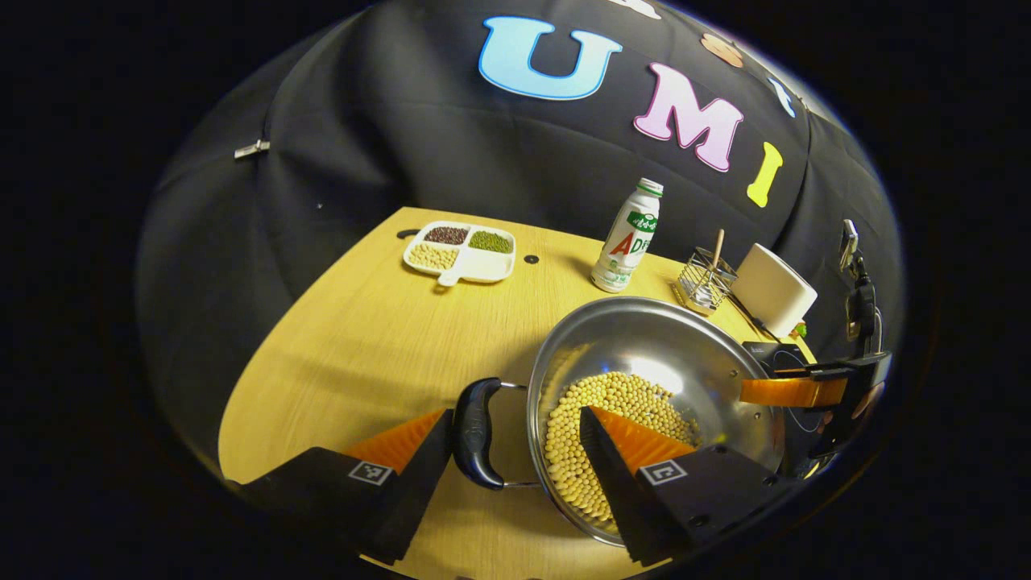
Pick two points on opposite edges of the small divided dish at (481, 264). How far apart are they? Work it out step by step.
True size ~ 16.4 cm
Edges: (405, 249), (514, 261)
Size in pixels = sqrt((514 - 405)**2 + (261 - 249)**2) = 110 px
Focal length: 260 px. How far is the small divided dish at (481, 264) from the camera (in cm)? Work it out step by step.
Depth = focal length * true size / size in pixels = 260 * 16.4 / 110 = 38.8 cm
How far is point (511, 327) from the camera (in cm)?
28.9
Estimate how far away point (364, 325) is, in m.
0.237
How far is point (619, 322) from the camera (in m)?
0.250
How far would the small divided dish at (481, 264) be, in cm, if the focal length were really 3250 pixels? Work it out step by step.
Depth = focal length * true size / size in pixels = 3250 * 16.4 / 110 = 484.5 cm
